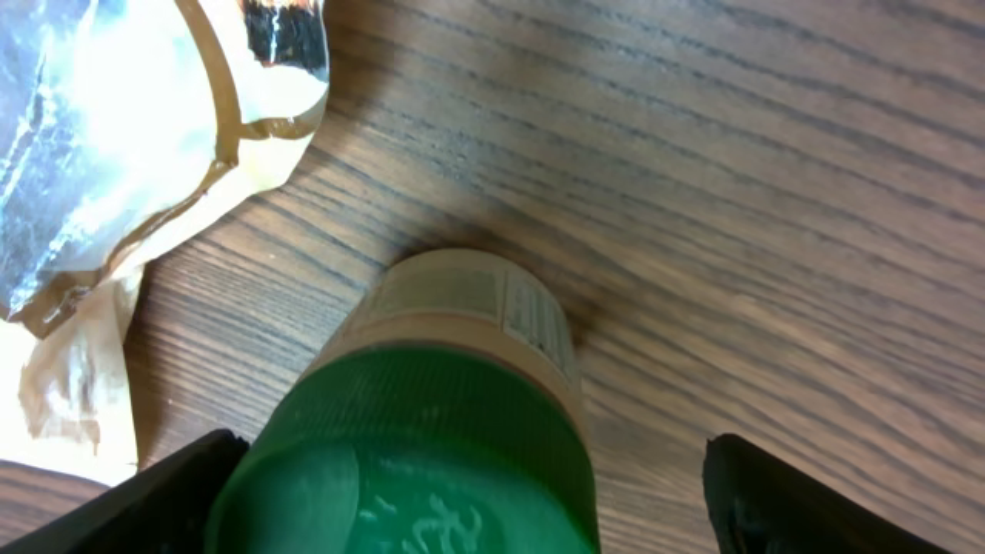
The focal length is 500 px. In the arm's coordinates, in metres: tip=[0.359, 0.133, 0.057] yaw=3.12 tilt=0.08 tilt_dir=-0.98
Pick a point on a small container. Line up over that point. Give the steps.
Small container: at (419, 454)
Where the gripper would land: (487, 457)
Error right in the picture: about -0.009 m
Error up in the picture: about 0.017 m
Picture right, in the arm's axes = (cos(yaw), sin(yaw)) = (cos(3.12), sin(3.12)) = (-1.000, 0.022)
Picture up, in the arm's axes = (-sin(yaw), cos(yaw)) = (-0.022, -1.000)
Move = error right * picture right + error up * picture up = -0.009 * (-1.000, 0.022) + 0.017 * (-0.022, -1.000) = (0.009, -0.017) m
Target = tip + move = (0.359, 0.133) + (0.009, -0.017) = (0.368, 0.116) m
Distance to move = sqrt(0.009^2 + (-0.017)^2) = 0.019 m
Lined up already (within 0.02 m)? 0.019 < 0.02, so yes
